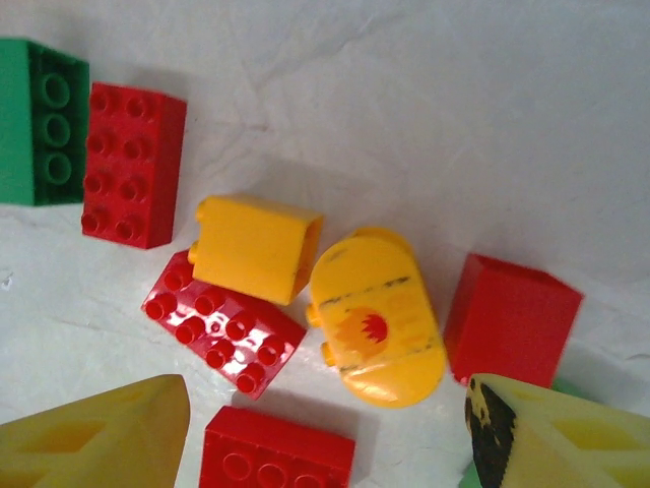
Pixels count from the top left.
> Viewed from the camera, which direction does the yellow brick at (256, 246) move if it trades places with the red lego at (136, 124): right or left?
left
> Is a small rightward camera yaw a good way to centre the red lego at (136, 124)?
no
> If a robot mixed up left and right and fetched what it thought was the left one of the round yellow lego at (371, 307) and the yellow brick at (256, 246) in this image, which would it bring, the yellow brick at (256, 246) or the round yellow lego at (371, 307)?
the round yellow lego
> Shifting the gripper to the camera's left: is that moving closer to the green lego at (44, 81)?
yes
